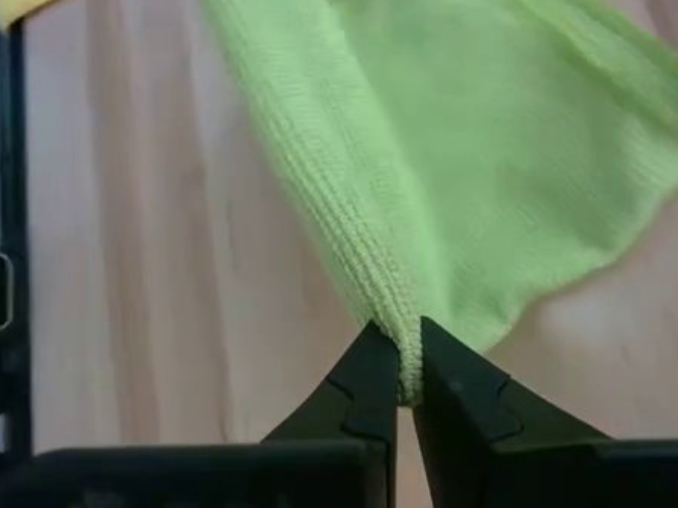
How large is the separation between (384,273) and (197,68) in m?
0.176

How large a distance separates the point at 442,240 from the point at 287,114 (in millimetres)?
62

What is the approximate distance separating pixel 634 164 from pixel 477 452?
109mm

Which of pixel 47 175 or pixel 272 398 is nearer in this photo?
pixel 272 398

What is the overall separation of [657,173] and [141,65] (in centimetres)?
23.6

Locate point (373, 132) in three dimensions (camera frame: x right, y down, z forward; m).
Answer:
(0.009, -0.031, 0.126)

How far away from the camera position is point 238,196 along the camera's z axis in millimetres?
209

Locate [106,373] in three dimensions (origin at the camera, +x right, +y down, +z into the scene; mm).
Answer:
(-110, 57, 240)

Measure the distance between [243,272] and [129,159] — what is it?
0.096 m

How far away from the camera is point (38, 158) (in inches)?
11.53

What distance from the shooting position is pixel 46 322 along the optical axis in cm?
26.9

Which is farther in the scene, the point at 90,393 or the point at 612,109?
the point at 90,393

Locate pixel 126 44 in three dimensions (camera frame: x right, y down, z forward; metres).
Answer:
(-0.111, -0.109, 0.263)

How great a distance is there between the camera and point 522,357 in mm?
142

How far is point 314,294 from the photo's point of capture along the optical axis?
18.4cm

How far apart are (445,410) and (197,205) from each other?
0.564ft

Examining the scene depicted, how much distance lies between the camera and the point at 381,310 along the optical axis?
0.320 ft

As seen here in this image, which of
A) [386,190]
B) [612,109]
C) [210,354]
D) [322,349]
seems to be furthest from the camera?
[210,354]

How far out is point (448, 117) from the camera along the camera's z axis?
0.537ft

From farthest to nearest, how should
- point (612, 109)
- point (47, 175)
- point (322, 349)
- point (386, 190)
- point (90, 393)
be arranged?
point (47, 175) > point (90, 393) > point (322, 349) > point (612, 109) > point (386, 190)

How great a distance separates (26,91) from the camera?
12.16 inches

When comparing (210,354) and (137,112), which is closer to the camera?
(210,354)

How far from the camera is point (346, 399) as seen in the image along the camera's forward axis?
6.9 centimetres
